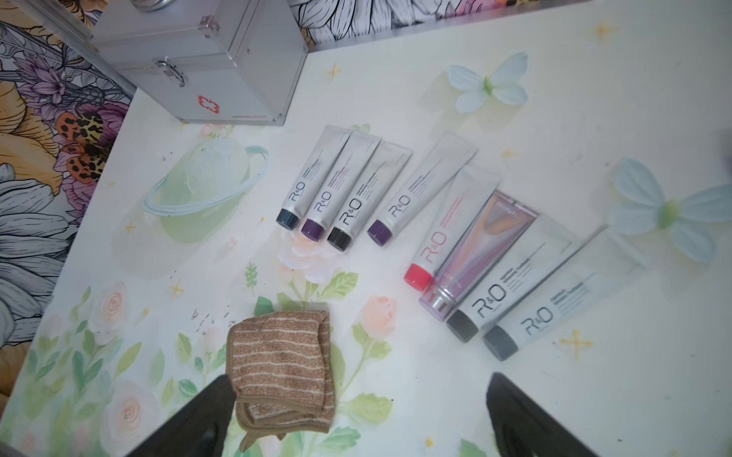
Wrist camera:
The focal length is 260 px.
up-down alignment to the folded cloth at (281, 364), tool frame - down 168 mm
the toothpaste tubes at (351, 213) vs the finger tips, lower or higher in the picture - higher
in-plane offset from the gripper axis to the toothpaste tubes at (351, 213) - left 15 mm, down 42 mm
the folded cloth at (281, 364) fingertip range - 237 mm
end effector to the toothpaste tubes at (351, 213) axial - 254 mm
